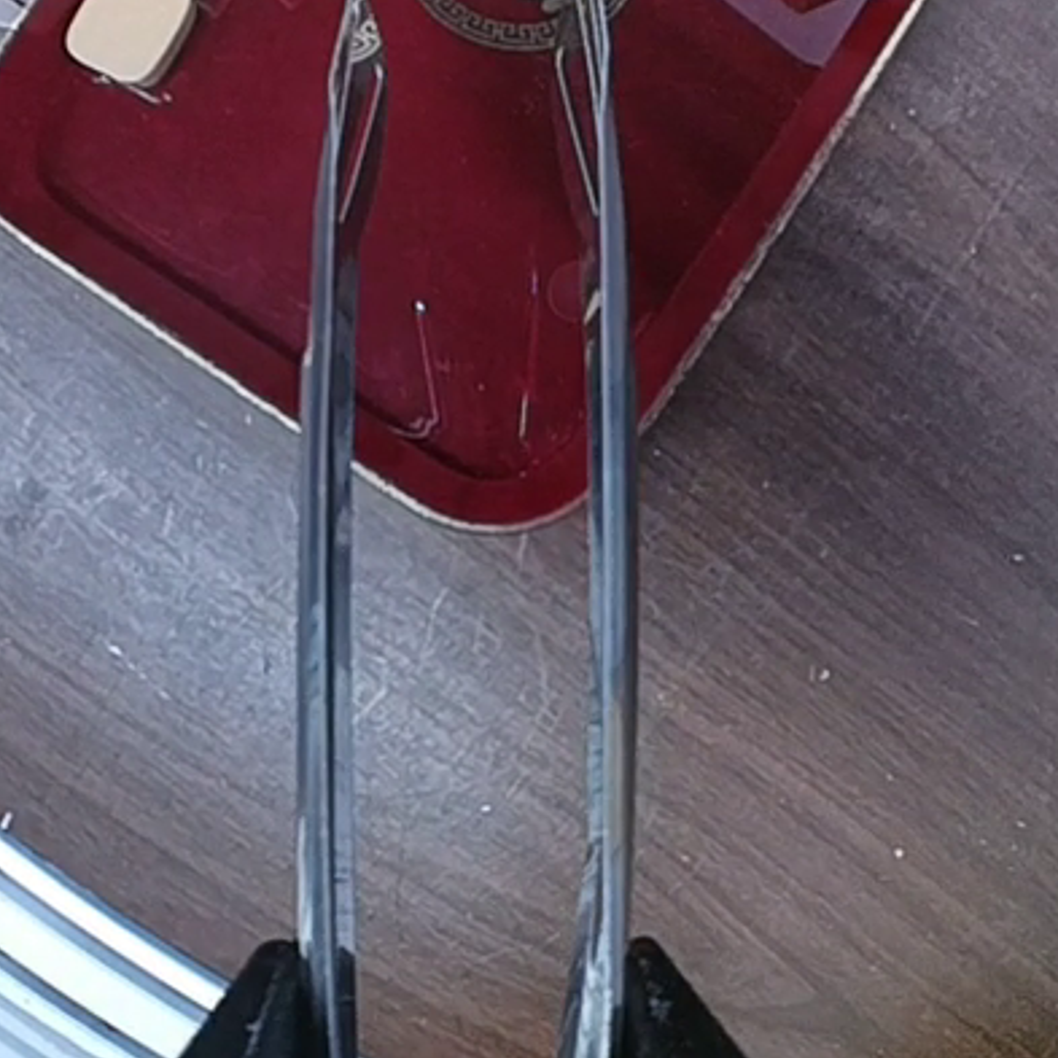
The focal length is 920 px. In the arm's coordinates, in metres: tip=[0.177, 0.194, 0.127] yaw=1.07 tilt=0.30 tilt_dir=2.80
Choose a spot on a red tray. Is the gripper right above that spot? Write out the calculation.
Red tray: pixel (170, 200)
Where the gripper would land: (480, 662)
Gap right in the picture ≈ -0.068 m
Gap up in the picture ≈ 0.108 m
Picture right, in the arm's axes = (cos(yaw), sin(yaw)) = (cos(1.07), sin(1.07)) = (0.480, 0.877)
Picture up, in the arm's axes = (-sin(yaw), cos(yaw)) = (-0.877, 0.480)
Move = gap right * picture right + gap up * picture up = -0.068 * (0.480, 0.877) + 0.108 * (-0.877, 0.480) = (-0.127, -0.008) m
Goal = tip + move = (0.177, 0.194) + (-0.127, -0.008) = (0.050, 0.186) m
Length of the move = sqrt((-0.127)^2 + (-0.008)^2) = 0.127 m
Lined up (within 0.02 m)? 0.127 >= 0.02, so no
